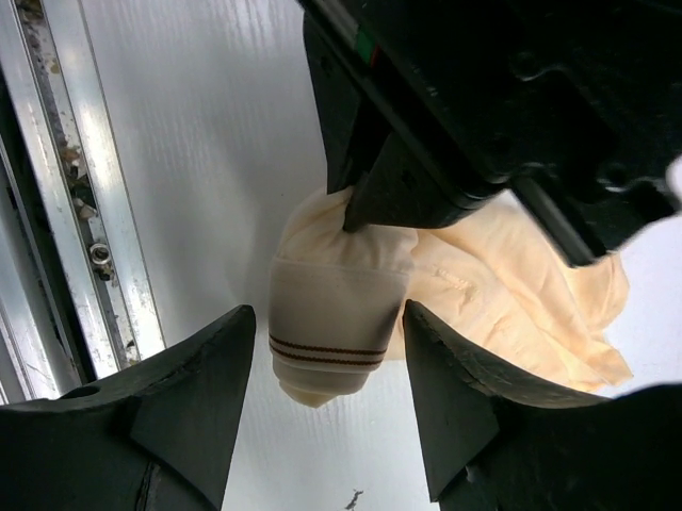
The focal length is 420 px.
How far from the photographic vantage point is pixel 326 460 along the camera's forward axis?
0.692 ft

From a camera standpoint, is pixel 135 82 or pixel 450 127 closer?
pixel 450 127

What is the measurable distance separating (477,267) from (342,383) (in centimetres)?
9.4

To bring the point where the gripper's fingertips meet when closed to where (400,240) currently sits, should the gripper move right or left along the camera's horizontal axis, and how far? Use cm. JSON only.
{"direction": "right", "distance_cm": 2.5}

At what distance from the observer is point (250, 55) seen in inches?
6.54

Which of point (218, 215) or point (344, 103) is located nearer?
point (344, 103)

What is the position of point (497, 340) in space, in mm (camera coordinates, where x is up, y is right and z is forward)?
(-42, 80, 218)

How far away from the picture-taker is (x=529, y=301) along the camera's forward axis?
0.221 meters

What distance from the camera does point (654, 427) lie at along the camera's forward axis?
3.4 cm

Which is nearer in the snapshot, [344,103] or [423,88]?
[423,88]

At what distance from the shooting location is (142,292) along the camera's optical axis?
170mm

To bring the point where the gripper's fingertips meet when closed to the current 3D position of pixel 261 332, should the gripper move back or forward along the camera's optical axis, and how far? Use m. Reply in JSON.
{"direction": "forward", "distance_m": 0.039}

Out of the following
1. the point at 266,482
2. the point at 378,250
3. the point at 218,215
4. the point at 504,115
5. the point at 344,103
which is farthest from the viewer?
the point at 266,482

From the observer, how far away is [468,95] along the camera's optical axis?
63mm

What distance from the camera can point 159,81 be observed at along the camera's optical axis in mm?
157

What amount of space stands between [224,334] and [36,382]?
0.105 meters

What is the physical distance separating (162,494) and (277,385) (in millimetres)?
122

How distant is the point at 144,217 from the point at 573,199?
0.152 m

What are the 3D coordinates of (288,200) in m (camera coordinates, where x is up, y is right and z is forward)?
(0.025, -0.024, 0.182)

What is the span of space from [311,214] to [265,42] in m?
0.077

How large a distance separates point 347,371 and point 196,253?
0.258ft

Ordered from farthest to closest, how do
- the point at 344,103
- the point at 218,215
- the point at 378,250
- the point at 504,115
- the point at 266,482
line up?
1. the point at 266,482
2. the point at 218,215
3. the point at 378,250
4. the point at 344,103
5. the point at 504,115

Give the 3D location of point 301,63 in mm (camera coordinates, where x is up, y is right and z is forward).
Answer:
(81, -17, 173)

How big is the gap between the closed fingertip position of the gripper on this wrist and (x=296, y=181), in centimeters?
6.3

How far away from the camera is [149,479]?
0.227ft

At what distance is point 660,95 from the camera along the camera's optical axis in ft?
0.198

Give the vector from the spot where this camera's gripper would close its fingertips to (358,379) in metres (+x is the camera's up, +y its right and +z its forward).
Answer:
(-0.024, 0.011, 0.001)
